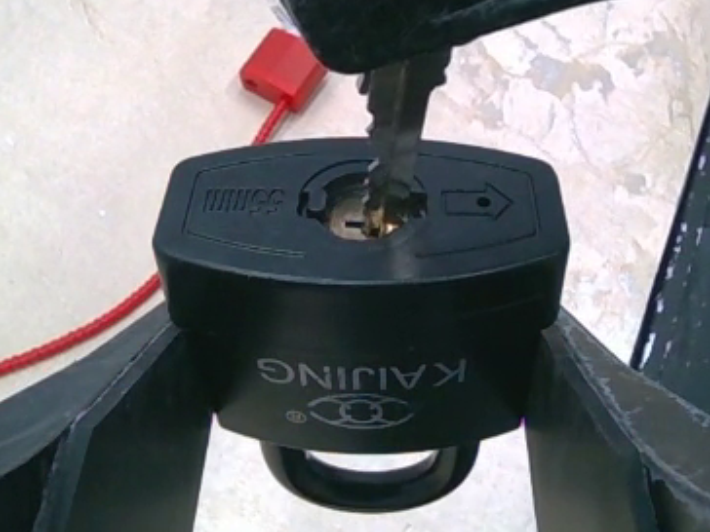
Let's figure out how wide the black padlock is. about 5.3 centimetres
